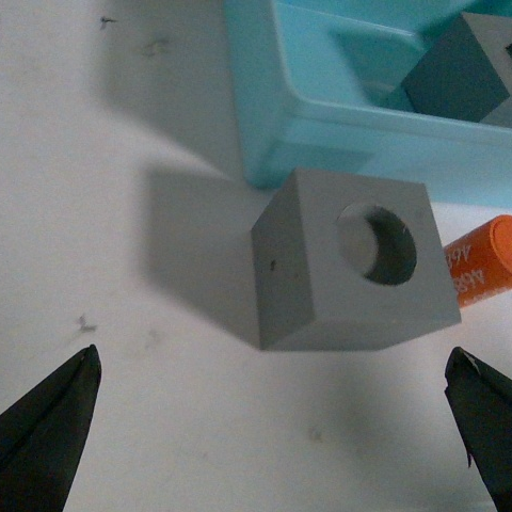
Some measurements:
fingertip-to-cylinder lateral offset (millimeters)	right 159
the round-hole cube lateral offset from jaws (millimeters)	right 58
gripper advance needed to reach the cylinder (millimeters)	152
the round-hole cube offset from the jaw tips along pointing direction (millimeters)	122
